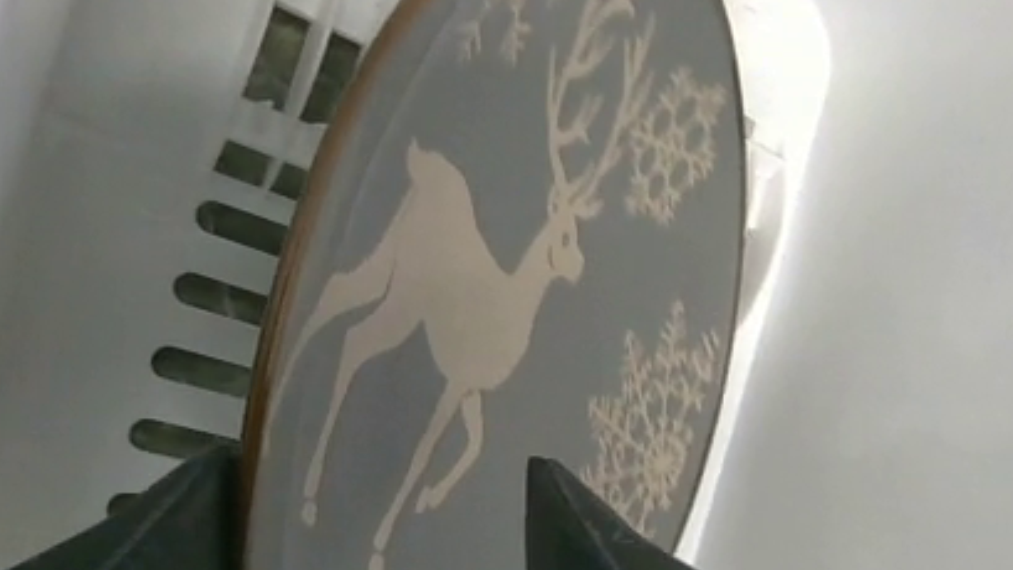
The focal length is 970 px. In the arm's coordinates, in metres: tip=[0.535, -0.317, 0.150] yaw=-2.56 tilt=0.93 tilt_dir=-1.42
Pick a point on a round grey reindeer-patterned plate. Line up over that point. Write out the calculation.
Round grey reindeer-patterned plate: at (407, 377)
Going straight down, the gripper lands at: (384, 476)
Offset right in the picture: about 0.003 m
Offset up in the picture: about 0.015 m
Picture right, in the arm's axes = (cos(yaw), sin(yaw)) = (cos(-2.56), sin(-2.56)) = (-0.836, -0.549)
Picture up, in the arm's axes = (-sin(yaw), cos(yaw)) = (0.549, -0.836)
Move = offset right * picture right + offset up * picture up = 0.003 * (-0.836, -0.549) + 0.015 * (0.549, -0.836) = (0.006, -0.014) m
Target = tip + move = (0.535, -0.317) + (0.006, -0.014) = (0.541, -0.331) m
Length of the move = sqrt(0.006^2 + (-0.014)^2) = 0.015 m
Lined up before moving (within 0.02 m)? 0.015 < 0.02, so yes
